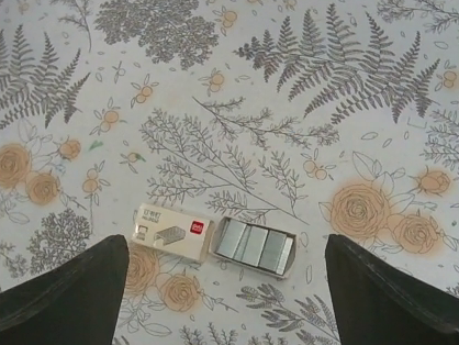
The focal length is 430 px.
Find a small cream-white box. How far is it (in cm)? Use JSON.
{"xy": [179, 233], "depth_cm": 30.7}
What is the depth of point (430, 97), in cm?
31.8
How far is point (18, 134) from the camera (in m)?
0.374
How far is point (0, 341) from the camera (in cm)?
6.8
